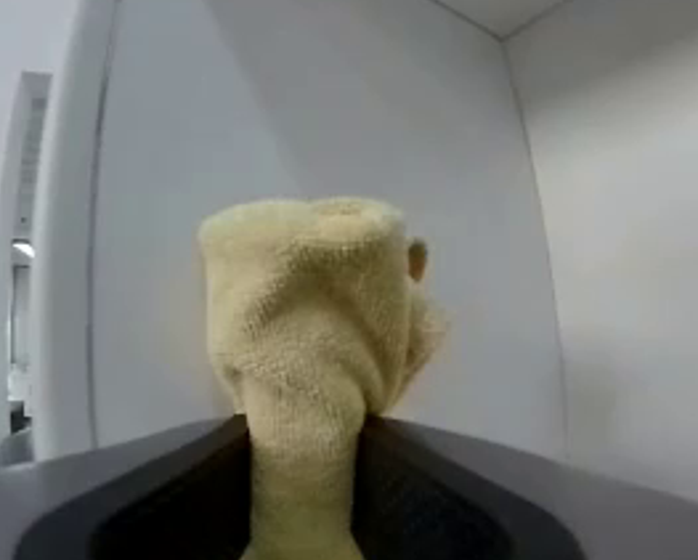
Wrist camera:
point (134, 407) or point (311, 171) farther away:
Point (311, 171).
measured depth of point (550, 141):
0.235 m.
point (505, 229) camera depth:
0.215 m.
point (149, 67) distance to camera:
0.109 m.
point (394, 510) vs point (643, 441) farther:
Point (643, 441).
point (134, 407) → point (394, 510) length:
0.072 m.
